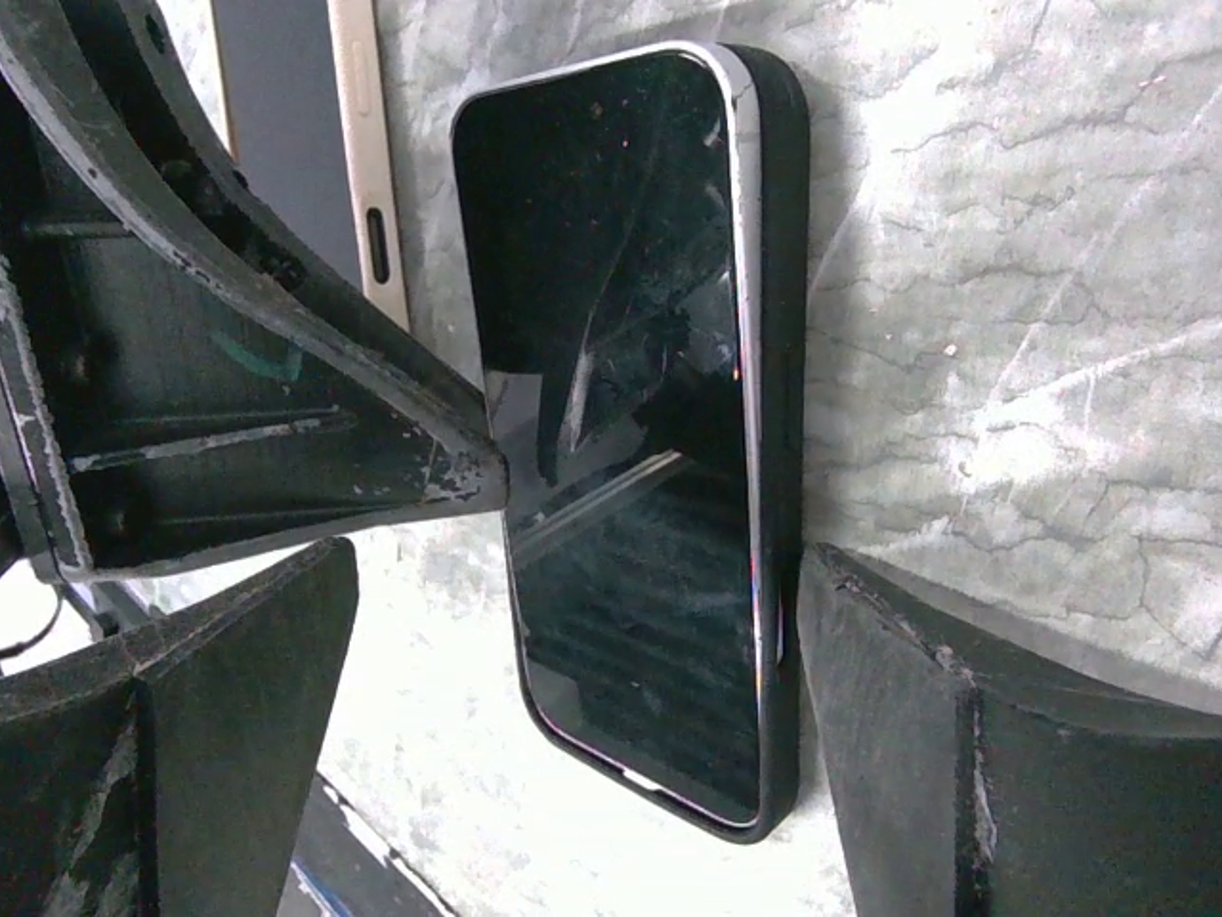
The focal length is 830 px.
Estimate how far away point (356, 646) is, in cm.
29.8
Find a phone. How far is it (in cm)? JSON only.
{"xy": [631, 157], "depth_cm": 13.7}
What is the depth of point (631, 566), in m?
0.165
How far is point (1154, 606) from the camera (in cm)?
11.5
